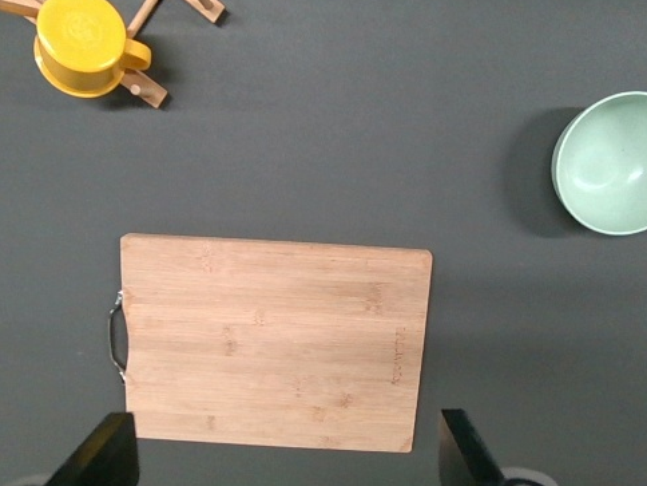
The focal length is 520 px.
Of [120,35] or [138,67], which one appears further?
[138,67]

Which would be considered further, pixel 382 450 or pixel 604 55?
pixel 382 450

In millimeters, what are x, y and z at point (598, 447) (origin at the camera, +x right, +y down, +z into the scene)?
(326, 243, 608)

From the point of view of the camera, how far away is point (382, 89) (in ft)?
1.725

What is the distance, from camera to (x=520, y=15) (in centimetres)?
51.1

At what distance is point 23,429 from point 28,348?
0.104 meters

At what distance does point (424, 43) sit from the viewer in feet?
1.696

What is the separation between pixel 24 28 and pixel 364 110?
349 mm

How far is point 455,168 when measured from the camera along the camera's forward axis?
54.2cm

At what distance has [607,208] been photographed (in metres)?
0.530

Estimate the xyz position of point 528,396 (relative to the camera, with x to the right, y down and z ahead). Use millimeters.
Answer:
(237, 178, 595)

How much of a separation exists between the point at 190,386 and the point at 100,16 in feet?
1.254

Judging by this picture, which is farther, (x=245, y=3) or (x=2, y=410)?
(x=2, y=410)

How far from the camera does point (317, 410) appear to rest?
0.587 metres

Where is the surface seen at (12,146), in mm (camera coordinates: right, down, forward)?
(-325, -101, 538)

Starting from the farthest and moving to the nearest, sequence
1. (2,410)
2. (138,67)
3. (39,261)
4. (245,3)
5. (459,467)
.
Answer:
(2,410) > (39,261) > (245,3) > (138,67) > (459,467)

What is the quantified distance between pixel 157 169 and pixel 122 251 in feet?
0.309

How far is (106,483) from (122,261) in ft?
1.490

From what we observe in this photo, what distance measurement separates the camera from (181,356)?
57.4 cm

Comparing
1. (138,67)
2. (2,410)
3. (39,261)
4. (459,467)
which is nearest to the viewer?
(459,467)

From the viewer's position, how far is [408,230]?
55.5cm

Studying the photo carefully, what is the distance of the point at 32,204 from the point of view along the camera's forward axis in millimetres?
550
